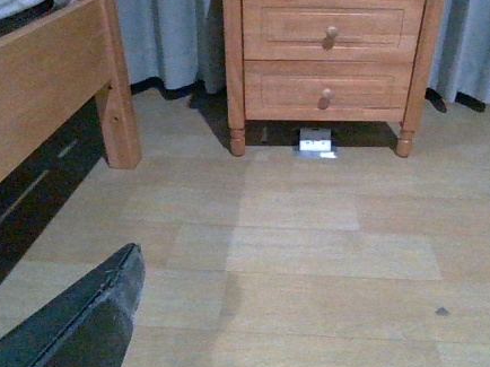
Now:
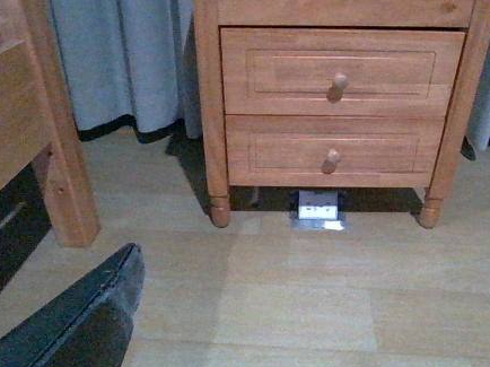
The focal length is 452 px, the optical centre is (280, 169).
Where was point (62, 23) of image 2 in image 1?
out of view
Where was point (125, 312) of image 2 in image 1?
on the gripper
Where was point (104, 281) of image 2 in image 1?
on the gripper
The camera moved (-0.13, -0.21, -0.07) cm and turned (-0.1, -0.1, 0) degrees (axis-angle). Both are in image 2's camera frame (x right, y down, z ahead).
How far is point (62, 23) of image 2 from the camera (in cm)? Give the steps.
In image 1: out of view, so can't triangulate
Depth ≈ 90.9 cm
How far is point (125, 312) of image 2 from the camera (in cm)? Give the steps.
In image 1: it moves with the camera, so can't triangulate
Depth ≈ 9.1 cm
